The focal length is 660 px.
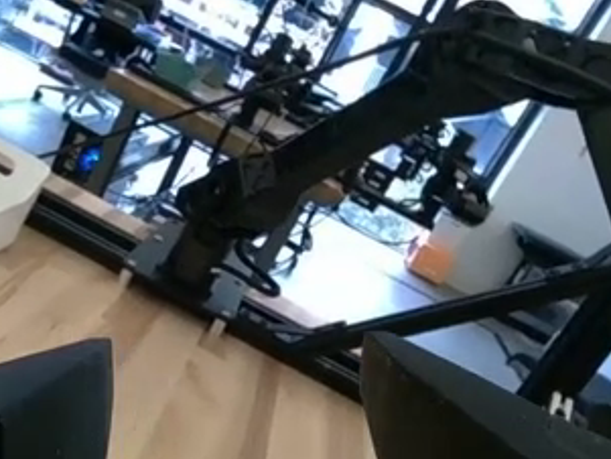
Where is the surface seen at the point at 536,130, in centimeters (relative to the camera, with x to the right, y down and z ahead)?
(147.3, -64.2, 470.5)

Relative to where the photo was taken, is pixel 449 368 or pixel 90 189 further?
pixel 90 189

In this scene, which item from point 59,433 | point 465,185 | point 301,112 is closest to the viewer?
point 59,433

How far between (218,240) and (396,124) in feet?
0.714

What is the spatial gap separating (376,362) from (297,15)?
3.783m

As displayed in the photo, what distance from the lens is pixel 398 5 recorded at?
4038mm

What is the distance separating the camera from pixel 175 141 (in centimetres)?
288.2

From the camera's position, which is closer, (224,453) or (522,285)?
(224,453)

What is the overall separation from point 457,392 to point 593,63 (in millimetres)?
417

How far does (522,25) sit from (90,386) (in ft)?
1.472

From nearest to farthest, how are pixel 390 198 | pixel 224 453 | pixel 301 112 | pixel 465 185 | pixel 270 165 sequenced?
pixel 224 453
pixel 270 165
pixel 465 185
pixel 390 198
pixel 301 112

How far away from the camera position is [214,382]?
0.565 m

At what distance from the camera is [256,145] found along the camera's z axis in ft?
6.261

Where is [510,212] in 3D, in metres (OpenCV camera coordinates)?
(1.340, -0.111, 4.793)

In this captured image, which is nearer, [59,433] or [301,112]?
[59,433]

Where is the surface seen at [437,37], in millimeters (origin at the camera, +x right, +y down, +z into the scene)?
(92, -139, 509)

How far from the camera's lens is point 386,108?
55.4 cm

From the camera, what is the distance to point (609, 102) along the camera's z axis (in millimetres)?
444

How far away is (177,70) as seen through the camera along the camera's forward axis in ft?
6.784

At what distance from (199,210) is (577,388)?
15.56 inches

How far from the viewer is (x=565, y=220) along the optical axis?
474.5cm

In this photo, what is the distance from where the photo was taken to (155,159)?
2.745 m

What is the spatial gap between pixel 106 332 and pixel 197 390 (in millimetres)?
93
